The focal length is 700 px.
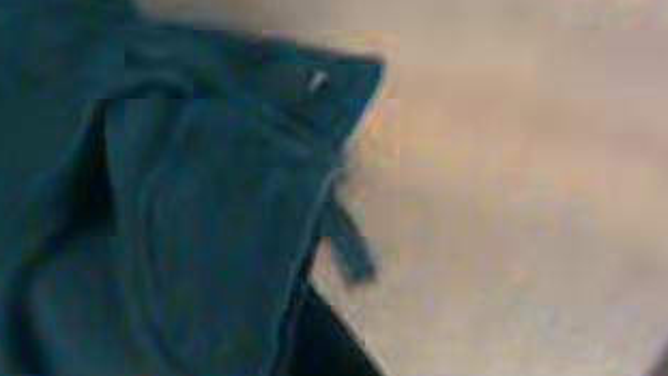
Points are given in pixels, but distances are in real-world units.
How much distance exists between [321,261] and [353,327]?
0.106 ft

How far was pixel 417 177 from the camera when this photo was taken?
0.315 meters

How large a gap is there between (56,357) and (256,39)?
6.79 inches

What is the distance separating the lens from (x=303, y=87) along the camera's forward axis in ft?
1.058

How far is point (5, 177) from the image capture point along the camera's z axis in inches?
12.44

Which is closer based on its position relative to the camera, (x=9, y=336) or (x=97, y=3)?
(x=9, y=336)

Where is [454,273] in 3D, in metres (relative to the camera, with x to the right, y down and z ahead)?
(0.051, 0.037, 0.308)

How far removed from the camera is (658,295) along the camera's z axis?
11.91 inches

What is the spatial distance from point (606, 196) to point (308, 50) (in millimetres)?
145

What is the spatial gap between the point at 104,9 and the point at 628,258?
26.4cm

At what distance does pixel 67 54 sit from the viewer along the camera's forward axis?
12.91 inches

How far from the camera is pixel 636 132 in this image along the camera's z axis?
12.30 inches

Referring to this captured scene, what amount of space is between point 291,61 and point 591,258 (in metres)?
0.157

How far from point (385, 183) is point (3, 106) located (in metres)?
0.187

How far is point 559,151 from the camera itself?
0.313 meters

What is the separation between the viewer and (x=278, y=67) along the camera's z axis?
325mm

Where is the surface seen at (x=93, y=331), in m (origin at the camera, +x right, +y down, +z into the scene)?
(-0.108, 0.065, 0.301)

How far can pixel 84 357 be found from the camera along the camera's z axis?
0.982 ft

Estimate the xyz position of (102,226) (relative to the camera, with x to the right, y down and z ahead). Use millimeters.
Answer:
(-108, 18, 312)
